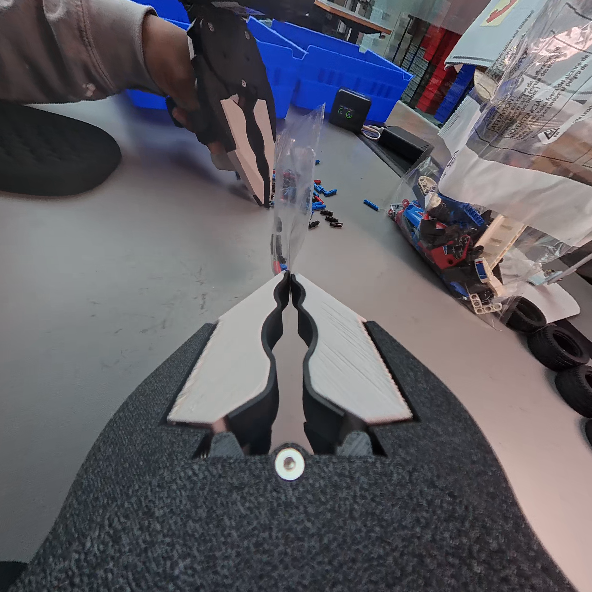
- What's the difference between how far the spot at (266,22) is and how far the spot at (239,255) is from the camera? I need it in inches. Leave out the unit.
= 15.5
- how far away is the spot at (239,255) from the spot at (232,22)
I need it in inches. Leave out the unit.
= 8.2
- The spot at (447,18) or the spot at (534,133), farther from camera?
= spot at (447,18)
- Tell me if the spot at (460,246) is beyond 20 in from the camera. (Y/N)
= N
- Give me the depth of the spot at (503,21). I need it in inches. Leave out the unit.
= 11.8
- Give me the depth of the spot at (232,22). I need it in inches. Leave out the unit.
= 9.2
